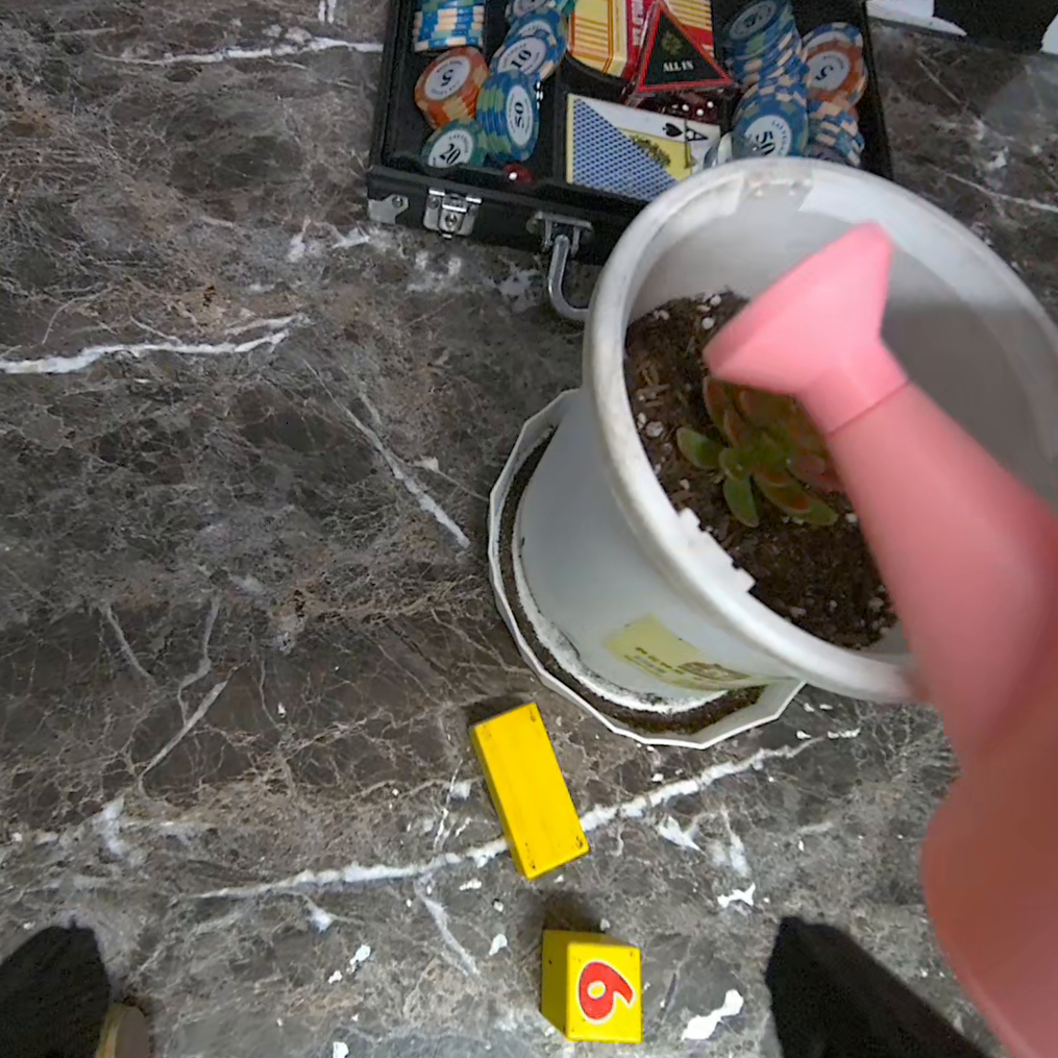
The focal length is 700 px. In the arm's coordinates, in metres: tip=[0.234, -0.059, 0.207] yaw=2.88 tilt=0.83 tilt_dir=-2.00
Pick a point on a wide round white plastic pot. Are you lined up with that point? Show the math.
Wide round white plastic pot: pixel (656, 625)
Spot straight below the gripper: (348, 870)
Gap right in the image: about 0.094 m
Gap up in the image: about 0.074 m
Image right, in the arm's axes = (cos(yaw), sin(yaw)) = (cos(2.88), sin(2.88)) = (-0.966, 0.259)
Image up, in the arm's axes = (-sin(yaw), cos(yaw)) = (-0.259, -0.966)
Move = gap right * image right + gap up * image up = 0.094 * (-0.966, 0.259) + 0.074 * (-0.259, -0.966) = (-0.110, -0.047) m
Goal = tip + move = (0.234, -0.059) + (-0.110, -0.047) = (0.124, -0.106) m
Distance to move = sqrt((-0.110)^2 + (-0.047)^2) = 0.120 m
Lined up (within 0.02 m)? 0.120 >= 0.02, so no
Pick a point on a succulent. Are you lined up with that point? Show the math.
Succulent: pixel (767, 457)
Spot straight below the gripper: (348, 870)
Gap right in the image: about 0.130 m
Gap up in the image: about 0.124 m
Image right, in the arm's axes = (cos(yaw), sin(yaw)) = (cos(2.88), sin(2.88)) = (-0.966, 0.259)
Image up, in the arm's axes = (-sin(yaw), cos(yaw)) = (-0.259, -0.966)
Move = gap right * image right + gap up * image up = 0.130 * (-0.966, 0.259) + 0.124 * (-0.259, -0.966) = (-0.158, -0.086) m
Goal = tip + move = (0.234, -0.059) + (-0.158, -0.086) = (0.076, -0.145) m
Distance to move = sqrt((-0.158)^2 + (-0.086)^2) = 0.180 m
Lined up (within 0.02 m)? 0.180 >= 0.02, so no
